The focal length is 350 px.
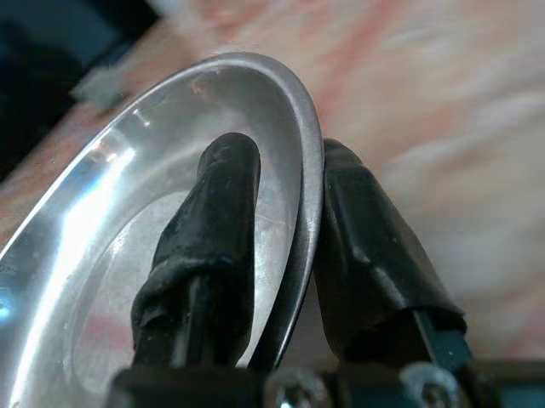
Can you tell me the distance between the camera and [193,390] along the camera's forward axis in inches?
2.03

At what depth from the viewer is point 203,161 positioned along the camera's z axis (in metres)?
0.086

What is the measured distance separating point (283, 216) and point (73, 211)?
149 millimetres

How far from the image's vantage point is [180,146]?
186 millimetres

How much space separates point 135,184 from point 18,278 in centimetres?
8.2

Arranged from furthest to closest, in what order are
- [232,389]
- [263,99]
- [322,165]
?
[263,99] → [322,165] → [232,389]

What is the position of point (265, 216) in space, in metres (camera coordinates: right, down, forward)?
(-0.002, 0.007, 0.125)

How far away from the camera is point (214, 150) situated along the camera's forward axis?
0.283 ft

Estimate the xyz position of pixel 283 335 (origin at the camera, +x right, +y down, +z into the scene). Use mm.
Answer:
(2, 26, 63)

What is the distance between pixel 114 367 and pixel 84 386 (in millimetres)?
16

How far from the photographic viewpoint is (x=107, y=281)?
180 millimetres

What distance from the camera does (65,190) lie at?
20.1cm

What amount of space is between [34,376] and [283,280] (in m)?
0.165

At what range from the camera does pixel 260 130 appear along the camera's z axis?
5.50 inches

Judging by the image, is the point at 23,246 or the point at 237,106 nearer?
the point at 237,106

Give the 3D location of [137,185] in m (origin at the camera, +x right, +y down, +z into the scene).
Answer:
(-0.078, -0.007, 0.199)

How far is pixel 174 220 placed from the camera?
0.221ft

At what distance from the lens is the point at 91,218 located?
0.665ft

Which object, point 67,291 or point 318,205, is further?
point 67,291

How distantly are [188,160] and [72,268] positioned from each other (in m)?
0.093

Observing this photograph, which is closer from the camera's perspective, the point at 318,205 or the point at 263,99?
the point at 318,205

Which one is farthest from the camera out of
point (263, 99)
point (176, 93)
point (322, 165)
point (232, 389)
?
point (176, 93)

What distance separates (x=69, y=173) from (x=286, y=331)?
0.610 ft
